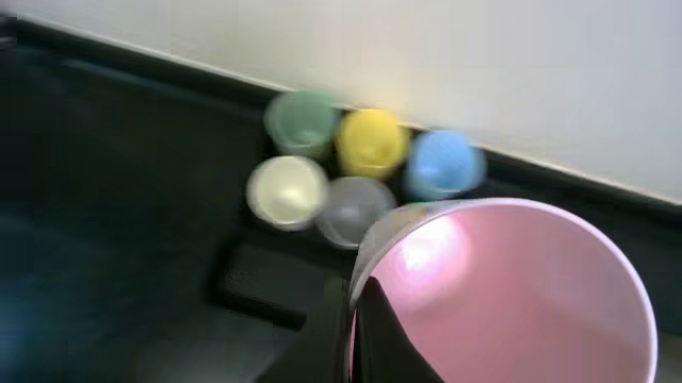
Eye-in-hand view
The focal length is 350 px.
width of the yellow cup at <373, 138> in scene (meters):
0.087
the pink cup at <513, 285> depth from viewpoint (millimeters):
132
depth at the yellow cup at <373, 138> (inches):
16.7
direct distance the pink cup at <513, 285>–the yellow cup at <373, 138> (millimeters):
311
